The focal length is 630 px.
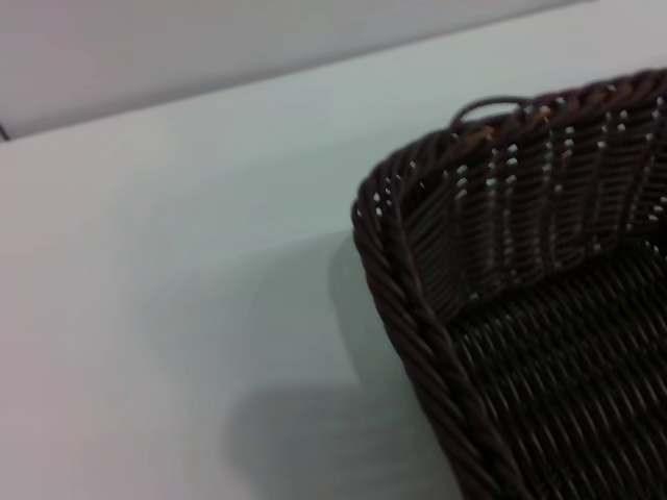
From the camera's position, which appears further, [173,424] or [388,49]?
[388,49]

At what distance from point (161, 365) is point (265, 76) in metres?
0.255

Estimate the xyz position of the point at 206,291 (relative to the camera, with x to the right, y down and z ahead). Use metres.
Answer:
(-0.078, 0.025, 0.413)

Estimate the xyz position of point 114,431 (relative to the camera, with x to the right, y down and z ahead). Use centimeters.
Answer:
(-12.1, 10.3, 36.6)

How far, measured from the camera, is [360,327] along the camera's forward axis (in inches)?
15.44

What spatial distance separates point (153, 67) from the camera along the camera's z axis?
0.481 metres

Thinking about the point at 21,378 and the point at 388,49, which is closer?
the point at 21,378

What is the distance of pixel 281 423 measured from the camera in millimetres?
362

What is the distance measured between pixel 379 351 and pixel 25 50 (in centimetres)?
31.4

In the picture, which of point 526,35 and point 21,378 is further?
point 526,35

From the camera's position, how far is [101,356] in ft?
1.289

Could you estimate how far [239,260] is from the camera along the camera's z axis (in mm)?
424

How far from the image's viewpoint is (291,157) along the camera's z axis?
47.1 centimetres

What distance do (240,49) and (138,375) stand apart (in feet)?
0.846

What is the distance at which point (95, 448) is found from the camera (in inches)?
14.24

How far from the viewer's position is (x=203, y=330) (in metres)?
0.398

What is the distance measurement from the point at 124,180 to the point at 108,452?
20.1 cm
